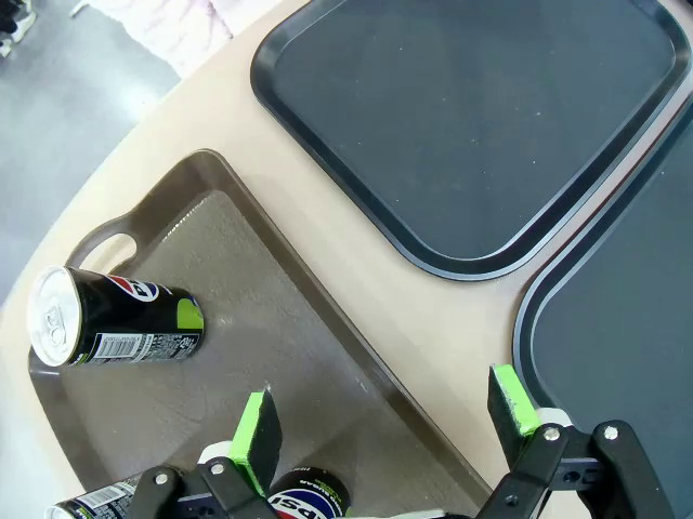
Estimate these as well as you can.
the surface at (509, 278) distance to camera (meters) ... 0.232
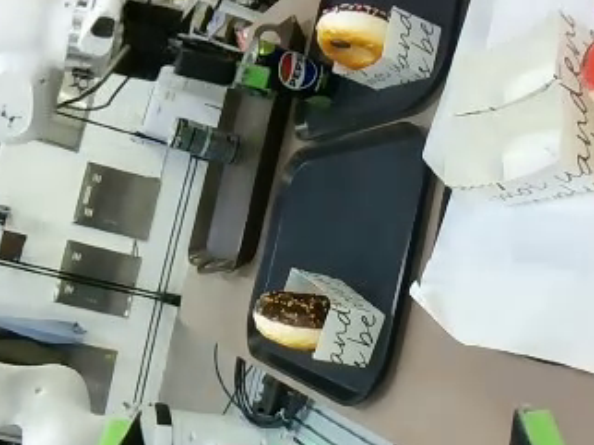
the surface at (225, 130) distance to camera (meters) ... 1.186
